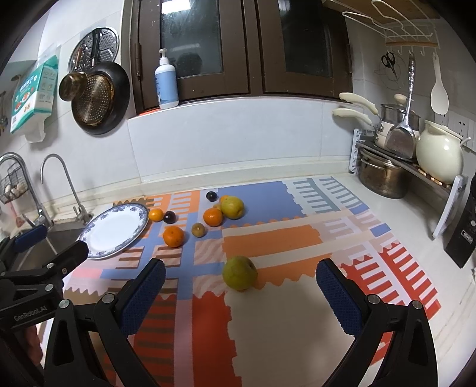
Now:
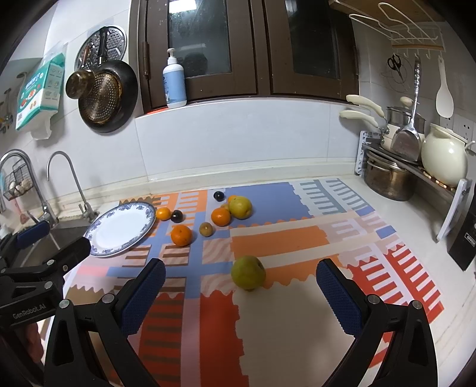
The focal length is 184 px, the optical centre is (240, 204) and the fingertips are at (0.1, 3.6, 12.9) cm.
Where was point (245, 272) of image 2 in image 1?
[236, 272]
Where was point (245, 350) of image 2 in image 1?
[238, 351]
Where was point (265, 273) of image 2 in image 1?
[256, 274]
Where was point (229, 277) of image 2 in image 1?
[221, 278]
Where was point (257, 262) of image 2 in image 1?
[248, 262]
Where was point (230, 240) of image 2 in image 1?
[222, 240]
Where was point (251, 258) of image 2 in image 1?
[242, 258]
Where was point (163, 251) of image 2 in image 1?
[156, 252]
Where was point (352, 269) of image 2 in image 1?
[346, 268]
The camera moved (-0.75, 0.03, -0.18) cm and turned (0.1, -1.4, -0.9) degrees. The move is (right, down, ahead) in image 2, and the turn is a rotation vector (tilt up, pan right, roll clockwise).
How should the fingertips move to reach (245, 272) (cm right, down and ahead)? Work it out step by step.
In image 1: (236, 272)
Lens distortion: small
Corrected for the turn = (236, 272) rotated by (-0.1, 1.4, 0.9) degrees = (239, 272)
Parallax in x = 239 - 245 = -6 px, too small to triangulate
Estimated depth ~ 23.3 cm
Right of the camera ~ 0.7 cm
Down from the camera ~ 9.0 cm
From the fingertips = (right, down, depth) - fingertips = (0.7, 9.0, 23.3) - (0.1, 3.6, 12.9) = (0.6, 5.4, 10.4) cm
Between the fingers? no
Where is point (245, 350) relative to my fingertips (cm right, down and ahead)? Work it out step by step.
In image 1: (238, 351)
Lens distortion: too large to triangulate
Estimated depth ~ 16.9 cm
Right of the camera ~ 0.6 cm
Down from the camera ~ 17.5 cm
From the fingertips = (right, down, depth) - fingertips = (0.6, 17.5, 16.9) - (0.1, 3.6, 12.9) = (0.5, 13.9, 4.0) cm
Between the fingers? no
